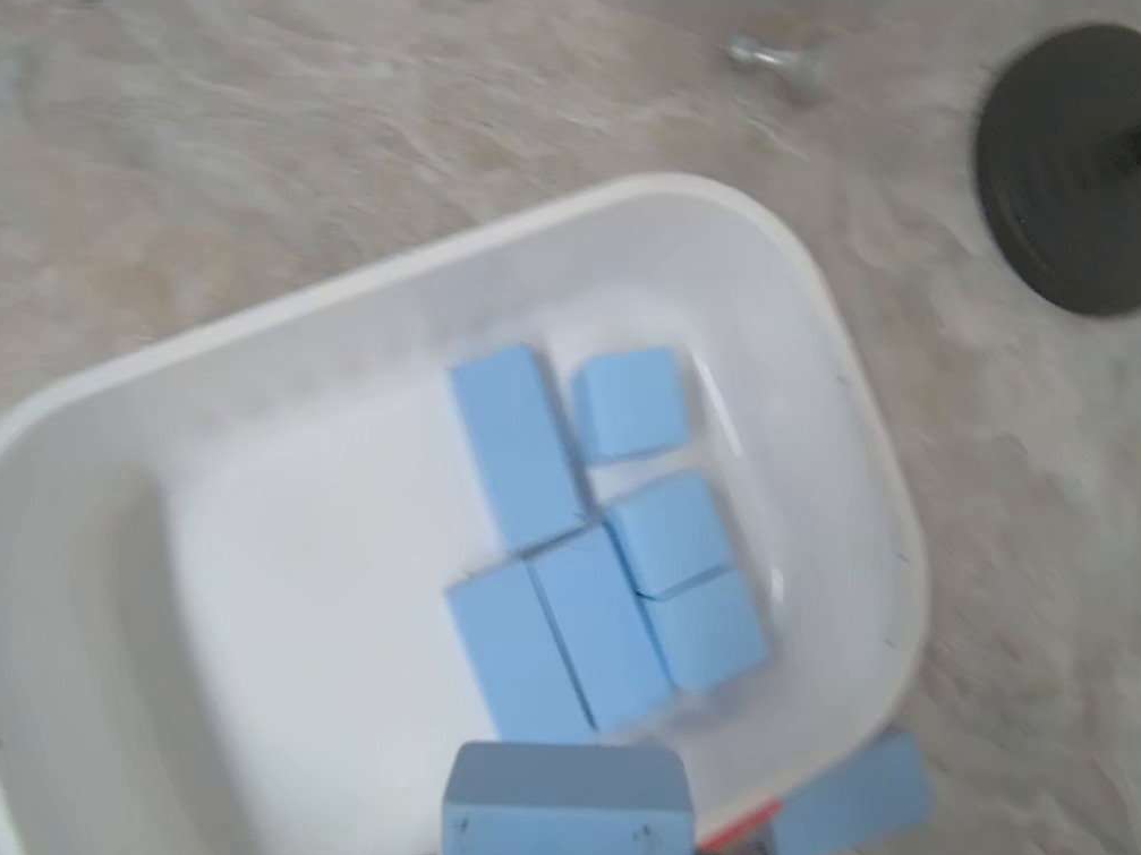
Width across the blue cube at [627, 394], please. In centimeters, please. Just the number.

3.6

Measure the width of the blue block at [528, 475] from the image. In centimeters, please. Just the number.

2.9

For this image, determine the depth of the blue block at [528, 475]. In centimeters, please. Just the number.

24.8

